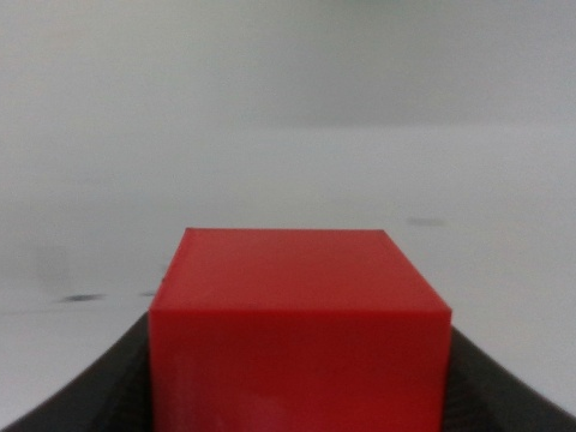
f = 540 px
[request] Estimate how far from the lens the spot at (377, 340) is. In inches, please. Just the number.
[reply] 3.5
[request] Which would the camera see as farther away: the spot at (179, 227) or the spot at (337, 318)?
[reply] spot at (179, 227)
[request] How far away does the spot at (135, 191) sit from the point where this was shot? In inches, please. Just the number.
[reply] 8.4
